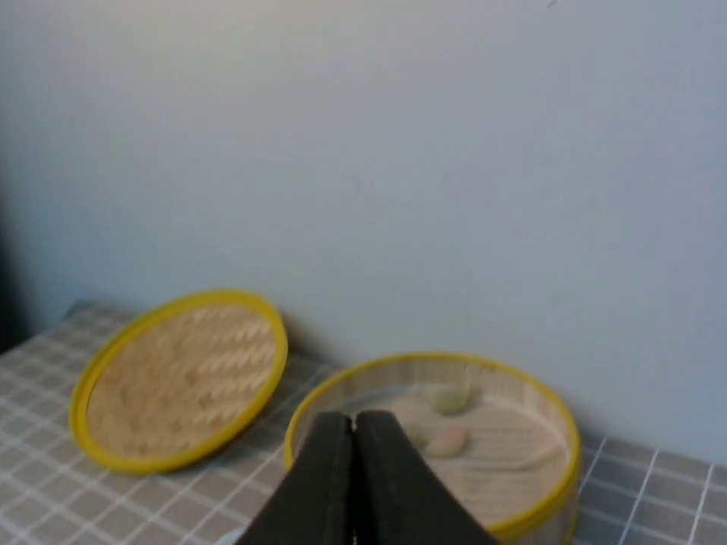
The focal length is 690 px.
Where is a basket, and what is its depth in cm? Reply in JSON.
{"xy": [438, 358], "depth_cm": 73.2}
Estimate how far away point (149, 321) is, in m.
0.932
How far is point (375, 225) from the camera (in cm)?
74.4
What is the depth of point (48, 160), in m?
1.039
